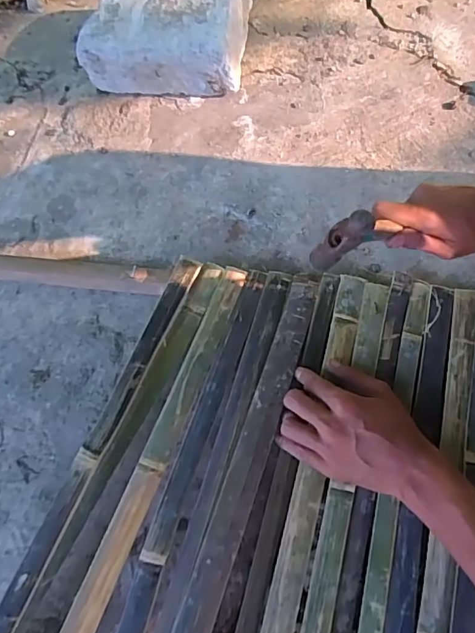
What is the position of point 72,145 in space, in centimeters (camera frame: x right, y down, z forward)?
(-24.4, -27.5, 75.6)

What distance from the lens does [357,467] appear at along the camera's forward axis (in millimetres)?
456

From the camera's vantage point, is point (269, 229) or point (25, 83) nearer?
point (269, 229)

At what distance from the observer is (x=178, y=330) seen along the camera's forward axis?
0.599 metres

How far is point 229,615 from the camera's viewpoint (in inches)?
21.13

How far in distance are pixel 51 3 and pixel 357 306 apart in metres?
0.815

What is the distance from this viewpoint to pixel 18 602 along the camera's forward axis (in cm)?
53.1

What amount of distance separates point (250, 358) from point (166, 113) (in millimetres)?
416

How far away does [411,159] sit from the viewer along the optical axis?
58.7cm

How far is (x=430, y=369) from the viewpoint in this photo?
479mm

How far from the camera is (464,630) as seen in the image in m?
0.428

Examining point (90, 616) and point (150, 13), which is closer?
point (90, 616)

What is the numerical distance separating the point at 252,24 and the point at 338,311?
53.2 cm

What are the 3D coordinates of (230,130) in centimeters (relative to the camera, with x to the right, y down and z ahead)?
(-0.5, -28.7, 68.2)

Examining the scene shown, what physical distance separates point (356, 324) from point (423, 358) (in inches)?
3.41

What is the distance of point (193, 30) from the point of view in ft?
2.013

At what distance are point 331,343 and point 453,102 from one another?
401 millimetres

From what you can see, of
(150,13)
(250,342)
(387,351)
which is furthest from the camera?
(150,13)

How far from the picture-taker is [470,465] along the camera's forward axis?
451 mm

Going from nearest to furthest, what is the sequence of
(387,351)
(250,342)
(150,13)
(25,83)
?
(387,351), (250,342), (150,13), (25,83)

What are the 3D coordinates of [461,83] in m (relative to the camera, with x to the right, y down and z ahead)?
(0.339, -0.353, 0.600)

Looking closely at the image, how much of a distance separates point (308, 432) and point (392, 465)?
85 mm
